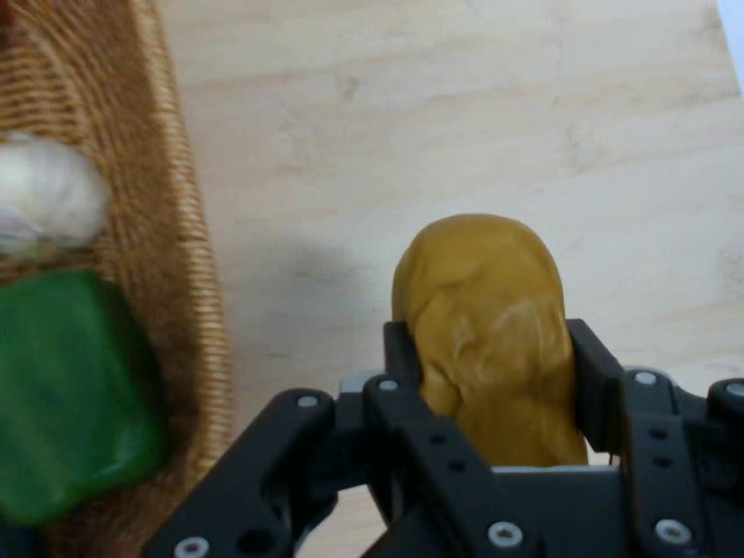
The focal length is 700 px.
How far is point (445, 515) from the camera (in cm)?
10.0
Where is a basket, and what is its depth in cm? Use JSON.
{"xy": [86, 78], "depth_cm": 30.8}
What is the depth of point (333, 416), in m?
0.14
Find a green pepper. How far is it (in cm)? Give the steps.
Location: (84, 417)
Edges: (83, 271), (83, 501)
Span in the image = 501 - 271 = 230 px
Real span ~ 7.7 cm
Depth = focal length * real span / span in the image = 700 * 7.7 / 230 = 23.4 cm
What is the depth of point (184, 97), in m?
0.32
